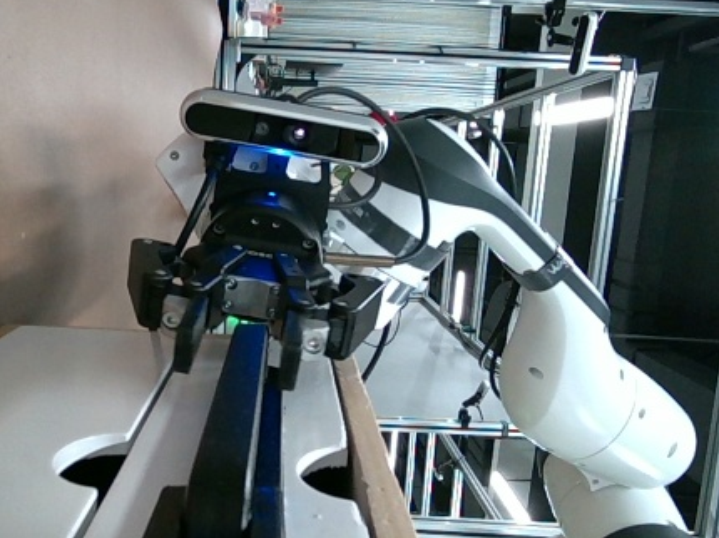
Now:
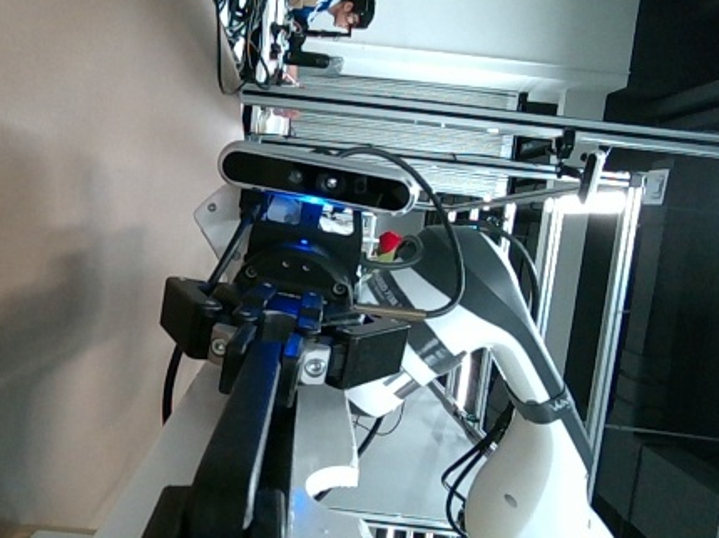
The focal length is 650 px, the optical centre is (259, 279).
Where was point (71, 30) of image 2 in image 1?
out of view
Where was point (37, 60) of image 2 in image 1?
out of view
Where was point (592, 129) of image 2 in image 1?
out of view
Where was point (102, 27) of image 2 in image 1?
out of view
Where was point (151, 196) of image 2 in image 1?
[125, 31]
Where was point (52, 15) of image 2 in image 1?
out of view
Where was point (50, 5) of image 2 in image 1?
out of view
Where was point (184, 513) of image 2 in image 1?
on the gripper
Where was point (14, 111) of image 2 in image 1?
out of view
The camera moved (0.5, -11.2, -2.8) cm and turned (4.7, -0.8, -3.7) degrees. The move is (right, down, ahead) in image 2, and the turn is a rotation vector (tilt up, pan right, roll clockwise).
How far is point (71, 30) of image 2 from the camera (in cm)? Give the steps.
Same point in image 1: out of view, so can't triangulate
Estimated depth ≈ 41.5 cm
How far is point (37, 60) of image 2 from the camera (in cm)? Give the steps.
Same point in image 1: out of view, so can't triangulate
Estimated depth ≈ 37.1 cm
